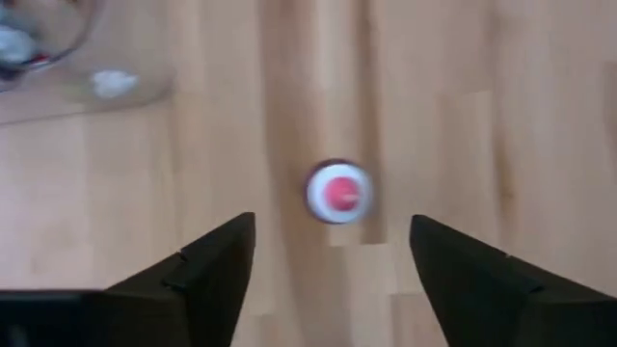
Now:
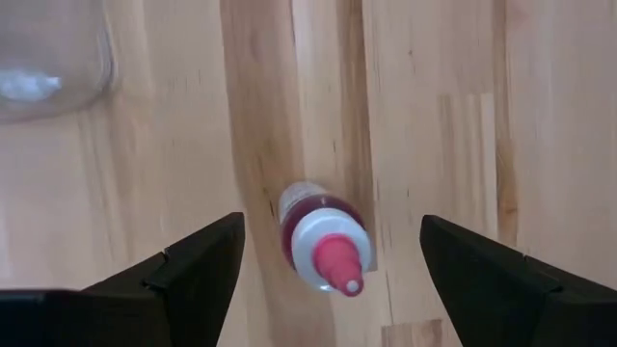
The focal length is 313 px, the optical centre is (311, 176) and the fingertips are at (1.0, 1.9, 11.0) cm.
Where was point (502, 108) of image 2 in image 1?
[498, 106]
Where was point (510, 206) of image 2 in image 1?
[508, 192]
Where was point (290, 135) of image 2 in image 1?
[313, 130]
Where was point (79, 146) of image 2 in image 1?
[146, 131]
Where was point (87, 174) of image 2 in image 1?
[150, 154]
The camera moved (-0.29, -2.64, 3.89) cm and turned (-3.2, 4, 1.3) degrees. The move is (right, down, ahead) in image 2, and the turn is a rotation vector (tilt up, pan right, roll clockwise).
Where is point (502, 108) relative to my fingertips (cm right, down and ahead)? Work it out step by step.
Match in image 1: (498, 106)
Lens distortion: small
Without the rotation = (498, 106) rotated by (3.2, -4, -1.3) degrees = (470, 87)
Disparity in x = 470 - 502 = -32 px
Pixels from centre = 470 - 311 = 159 px
Depth = (focal length * move right - pixels from centre * move ahead) / disparity = (313 * (-0.29) - 159 * 3.89) / (-32) = (-90.77 - 618.51) / (-32) = -709.28 / (-32) = 22.2 cm
Right of the camera ~ 13.7 cm
Down from the camera ~ -4.9 cm
Offset = (right, down, depth) - fingertips = (13.7, -4.9, 22.2) - (1.0, 1.9, 11.0) = (12.7, -6.8, 11.2) cm
Between the fingers? no
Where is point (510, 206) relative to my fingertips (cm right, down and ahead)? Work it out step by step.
Match in image 1: (508, 192)
Lens distortion: small
Without the rotation = (508, 192) rotated by (3.2, -4, -1.3) degrees = (479, 170)
Disparity in y = 170 - 206 = -36 px
Pixels from centre = 170 - 176 = -6 px
Depth = (focal length * move down - pixels from centre * move ahead) / disparity = (313 * (-2.64) - (-6) * 3.89) / (-36) = (-826.32 - (-23.34)) / (-36) = -802.98 / (-36) = 22.3 cm
Right of the camera ~ 14.4 cm
Down from the camera ~ 2.2 cm
Offset = (right, down, depth) - fingertips = (14.4, 2.2, 22.3) - (1.0, 1.9, 11.0) = (13.4, 0.3, 11.3) cm
Between the fingers? no
